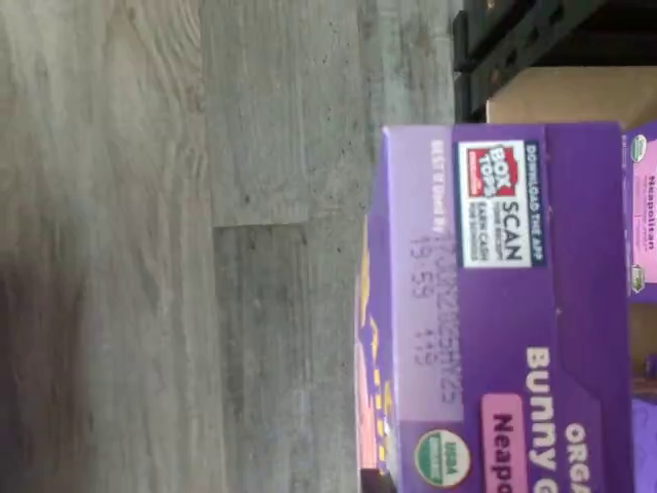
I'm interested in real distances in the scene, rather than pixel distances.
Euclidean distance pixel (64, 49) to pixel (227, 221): 20.1 cm
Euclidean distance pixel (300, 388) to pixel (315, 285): 9.3 cm
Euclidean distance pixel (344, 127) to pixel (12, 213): 29.4 cm
